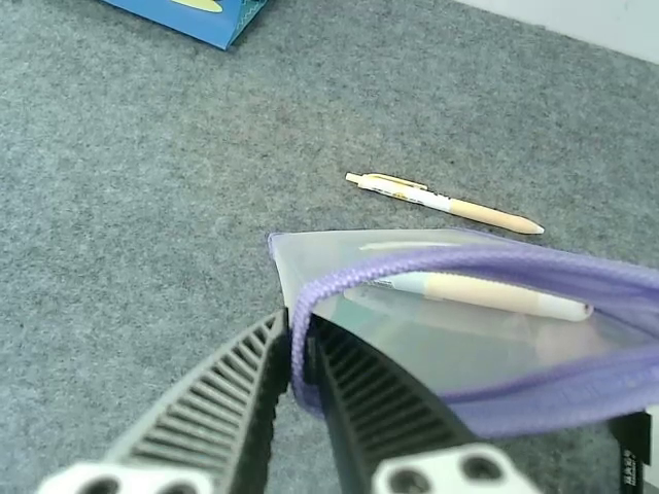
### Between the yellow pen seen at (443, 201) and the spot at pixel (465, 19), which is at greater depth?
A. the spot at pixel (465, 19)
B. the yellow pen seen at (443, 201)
A

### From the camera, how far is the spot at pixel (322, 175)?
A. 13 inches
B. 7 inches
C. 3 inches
A

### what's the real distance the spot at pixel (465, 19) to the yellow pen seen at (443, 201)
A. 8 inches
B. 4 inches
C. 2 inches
A

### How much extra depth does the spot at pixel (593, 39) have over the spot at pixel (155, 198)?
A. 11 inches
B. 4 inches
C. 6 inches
B

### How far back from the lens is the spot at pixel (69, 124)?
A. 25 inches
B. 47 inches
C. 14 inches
C

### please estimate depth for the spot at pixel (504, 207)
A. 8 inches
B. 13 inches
B

